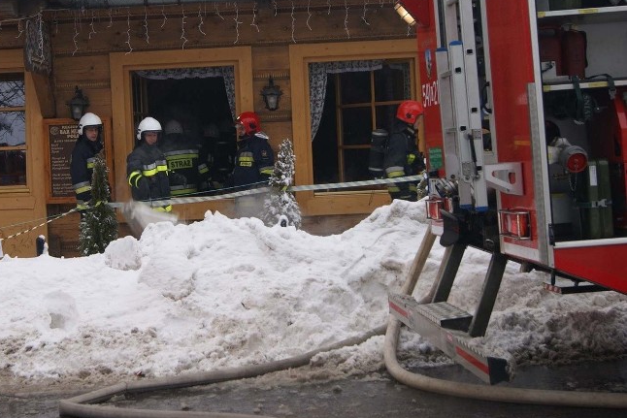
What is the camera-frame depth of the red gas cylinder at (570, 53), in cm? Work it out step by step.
Opposite edges: (573, 29), (571, 76)
Physical size parallel to the image plane ≈ 25.7 cm
Size in pixels = √((573 − 571)² + (76 − 29)²) = 47 px
Focal length ≈ 940 px
Depth = focal length × physical size / size in pixels = 940 × 25.7 / 47 = 514.0 cm
